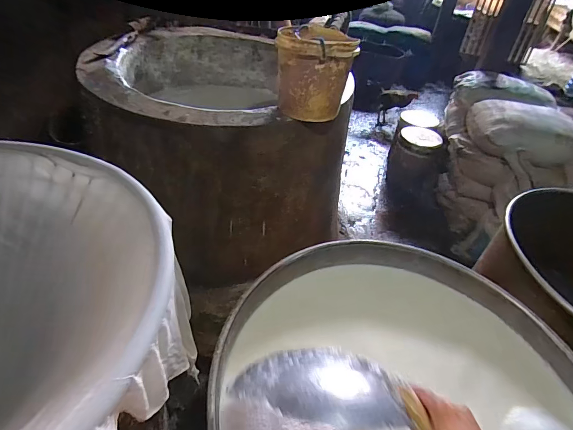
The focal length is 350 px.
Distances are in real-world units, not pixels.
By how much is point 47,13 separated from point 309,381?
2466mm

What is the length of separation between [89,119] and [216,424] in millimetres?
1336

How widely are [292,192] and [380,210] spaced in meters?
1.107

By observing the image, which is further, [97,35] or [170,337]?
[97,35]

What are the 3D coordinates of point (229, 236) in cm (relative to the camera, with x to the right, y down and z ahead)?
(-23.5, 9.0, 145.3)

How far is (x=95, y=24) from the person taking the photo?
2.061m

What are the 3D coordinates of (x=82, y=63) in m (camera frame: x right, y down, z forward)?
(-0.882, -0.657, 1.527)

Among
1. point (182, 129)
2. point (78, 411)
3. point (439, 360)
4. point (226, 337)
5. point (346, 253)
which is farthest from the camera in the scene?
point (182, 129)

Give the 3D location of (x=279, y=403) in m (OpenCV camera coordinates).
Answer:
(-0.008, 0.228, 0.428)

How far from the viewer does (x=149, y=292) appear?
1.874ft

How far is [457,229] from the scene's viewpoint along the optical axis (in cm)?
249.4

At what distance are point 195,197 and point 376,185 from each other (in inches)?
66.39

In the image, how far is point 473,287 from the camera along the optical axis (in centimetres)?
91.0

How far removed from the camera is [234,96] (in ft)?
7.699

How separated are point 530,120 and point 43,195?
228.2 centimetres

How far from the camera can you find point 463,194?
2293 mm

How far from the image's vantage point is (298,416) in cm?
41.3

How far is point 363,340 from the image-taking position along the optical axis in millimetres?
819

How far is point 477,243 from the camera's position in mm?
2078

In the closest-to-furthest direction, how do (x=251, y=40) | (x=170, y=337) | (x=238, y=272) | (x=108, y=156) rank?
1. (x=170, y=337)
2. (x=108, y=156)
3. (x=238, y=272)
4. (x=251, y=40)

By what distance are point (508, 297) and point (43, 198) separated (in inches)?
46.07

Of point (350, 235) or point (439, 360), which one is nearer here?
point (439, 360)

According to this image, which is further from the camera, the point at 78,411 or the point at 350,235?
the point at 350,235
